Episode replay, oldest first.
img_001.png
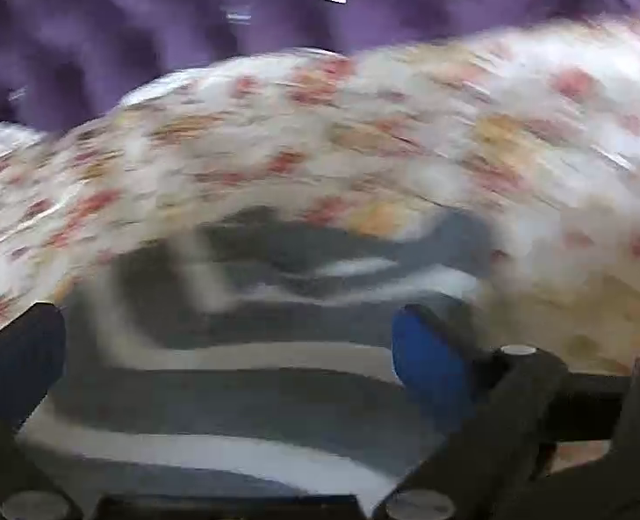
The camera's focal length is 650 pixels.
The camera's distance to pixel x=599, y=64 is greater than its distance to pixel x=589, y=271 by 8.9 cm.
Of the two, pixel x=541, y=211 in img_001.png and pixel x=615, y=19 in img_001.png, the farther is pixel x=615, y=19 in img_001.png.
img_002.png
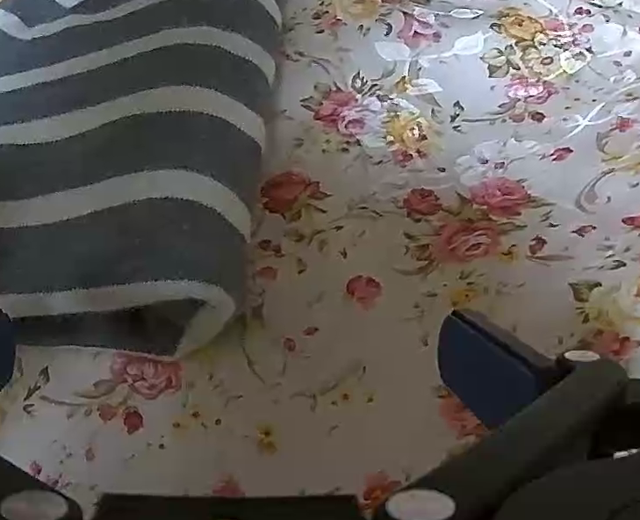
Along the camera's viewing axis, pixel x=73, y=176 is 20.8 cm out.
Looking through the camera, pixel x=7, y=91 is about 24.5 cm away.
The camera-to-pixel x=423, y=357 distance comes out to 20.3 cm.
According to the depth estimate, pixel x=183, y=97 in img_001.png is 50.5 cm from the camera.
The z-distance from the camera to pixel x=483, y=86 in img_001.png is 35.6 cm.
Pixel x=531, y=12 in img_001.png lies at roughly 35.9 cm from the camera.
